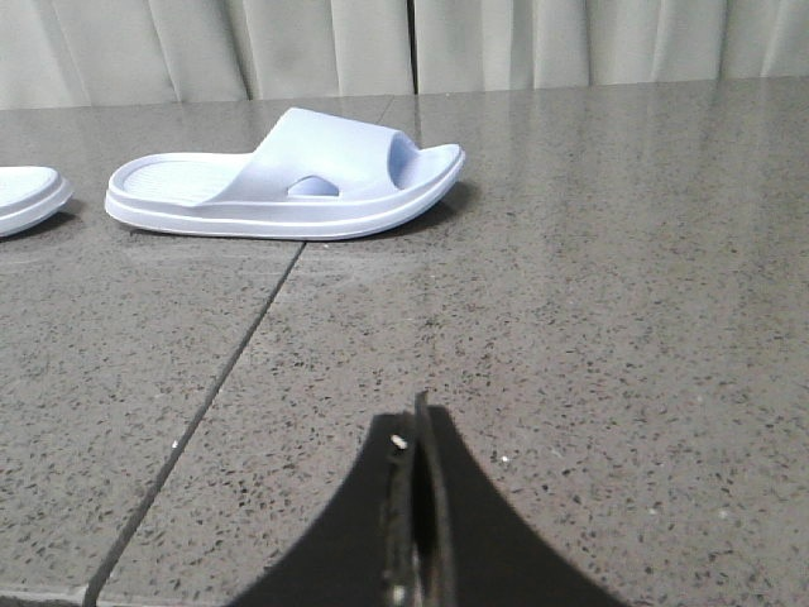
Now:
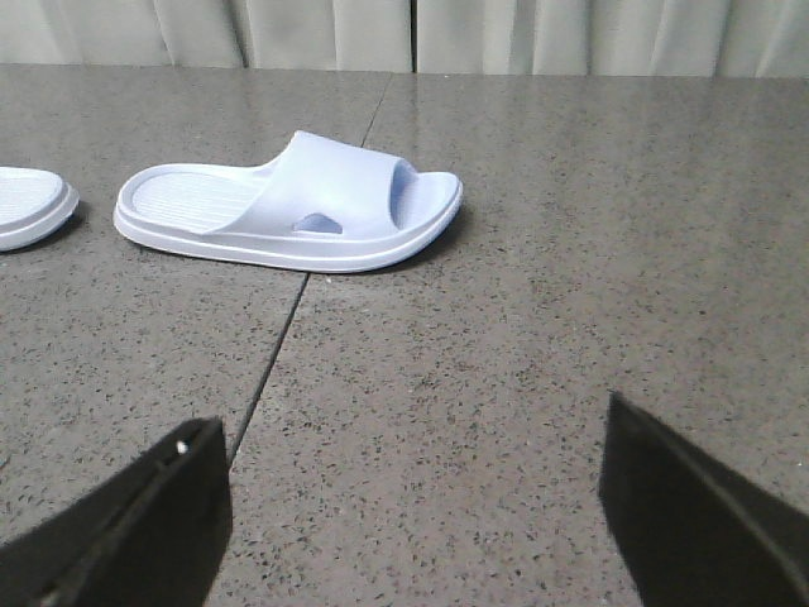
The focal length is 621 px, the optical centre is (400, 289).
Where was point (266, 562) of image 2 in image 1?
[245, 489]
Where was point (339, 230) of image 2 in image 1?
[336, 193]
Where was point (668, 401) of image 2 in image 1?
[706, 325]
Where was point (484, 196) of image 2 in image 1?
[490, 175]
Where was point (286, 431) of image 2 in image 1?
[275, 371]
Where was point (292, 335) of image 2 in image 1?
[285, 291]
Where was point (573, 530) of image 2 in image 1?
[608, 445]
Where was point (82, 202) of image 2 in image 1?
[77, 200]
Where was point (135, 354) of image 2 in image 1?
[115, 314]
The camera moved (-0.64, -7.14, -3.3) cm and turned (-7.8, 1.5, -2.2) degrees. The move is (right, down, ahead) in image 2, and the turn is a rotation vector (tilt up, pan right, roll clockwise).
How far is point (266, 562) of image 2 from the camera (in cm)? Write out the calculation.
Same point in image 1: (245, 489)
Lens distortion: small
Without the rotation = (245, 489) rotated by (7.8, -1.5, 2.2) degrees = (227, 394)
Shift in y = 394 − 562 = -168 px
Pixels from centre = 394 − 289 = 105 px
Depth = (focal length × move down − pixels from centre × move ahead) ÷ shift = (621 × (-7.14) − 105 × (-3.3)) ÷ (-168) = (-4433.94 − (-346.5)) ÷ (-168) = -4087.44 ÷ (-168) = 24.3 cm
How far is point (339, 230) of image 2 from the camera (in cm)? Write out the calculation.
Same point in image 1: (336, 193)
Lens distortion: small
Without the rotation = (336, 193) rotated by (7.8, -1.5, 2.2) degrees = (323, 101)
Shift in y = 101 − 230 = -129 px
Pixels from centre = 101 − 289 = -188 px
Depth = (focal length × move down − pixels from centre × move ahead) ÷ shift = (621 × (-7.14) − (-188) × (-3.3)) ÷ (-129) = (-4433.94 − 620.4) ÷ (-129) = -5054.34 ÷ (-129) = 39.2 cm
